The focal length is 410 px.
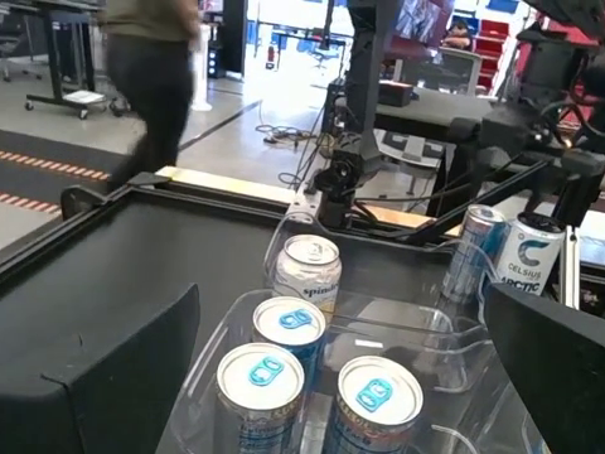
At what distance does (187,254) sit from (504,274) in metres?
0.438

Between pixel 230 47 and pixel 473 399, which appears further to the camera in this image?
pixel 230 47

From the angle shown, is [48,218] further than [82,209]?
Yes

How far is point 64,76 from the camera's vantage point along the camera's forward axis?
4693mm

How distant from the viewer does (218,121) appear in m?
4.584

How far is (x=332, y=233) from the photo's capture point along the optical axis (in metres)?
0.710

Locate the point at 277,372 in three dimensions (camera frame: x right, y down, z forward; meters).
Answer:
(-0.015, 0.089, 0.247)

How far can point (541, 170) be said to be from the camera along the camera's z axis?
2.121 feet

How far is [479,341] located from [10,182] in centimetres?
311.8

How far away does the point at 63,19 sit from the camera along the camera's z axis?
411.3 centimetres

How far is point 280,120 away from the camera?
4805 mm

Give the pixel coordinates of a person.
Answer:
(151, 76)

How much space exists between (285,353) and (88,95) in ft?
16.835

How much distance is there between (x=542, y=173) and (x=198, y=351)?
0.581m

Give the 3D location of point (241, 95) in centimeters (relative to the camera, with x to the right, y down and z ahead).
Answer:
(-83.0, -179.2, 560.6)

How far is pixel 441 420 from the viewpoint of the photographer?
1.302ft

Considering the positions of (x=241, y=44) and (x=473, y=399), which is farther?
(x=241, y=44)

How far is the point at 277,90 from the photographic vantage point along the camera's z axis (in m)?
5.360
